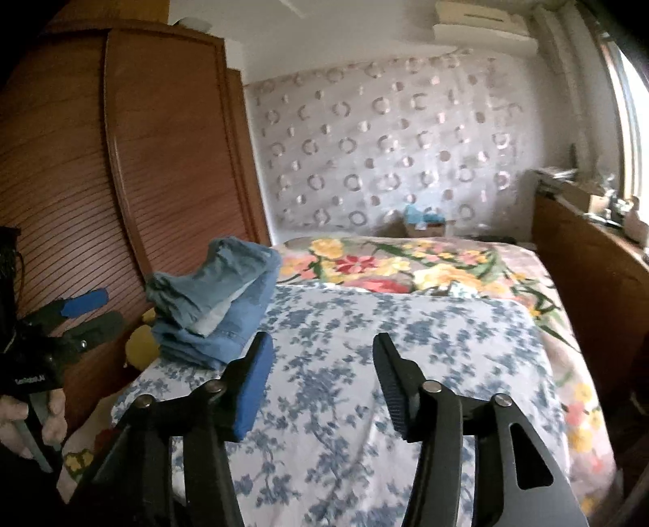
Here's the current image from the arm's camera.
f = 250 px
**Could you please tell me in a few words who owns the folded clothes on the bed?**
The photo can't tell me.

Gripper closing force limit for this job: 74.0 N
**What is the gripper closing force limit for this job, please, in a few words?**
74.0 N

**Which is more close to camera, the point at (340, 265) or the point at (215, 322)? Tell me briefly.**
Pretty sure it's the point at (215, 322).

**depth of the bed seen at (365, 365)
Tell me briefly.**
40.1 centimeters, roughly.

**Estimate the distance from the camera to the point at (357, 143). Tell me briefly.**
Looks like 174.1 centimeters.

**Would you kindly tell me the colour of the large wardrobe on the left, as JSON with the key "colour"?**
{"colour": "brown"}

**camera distance: the spot seen at (219, 300) less than the wooden wardrobe seen at (121, 161)? True or false?**
true

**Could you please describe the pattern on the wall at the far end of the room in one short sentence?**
The wall is covered with a pattern of rings and dots.

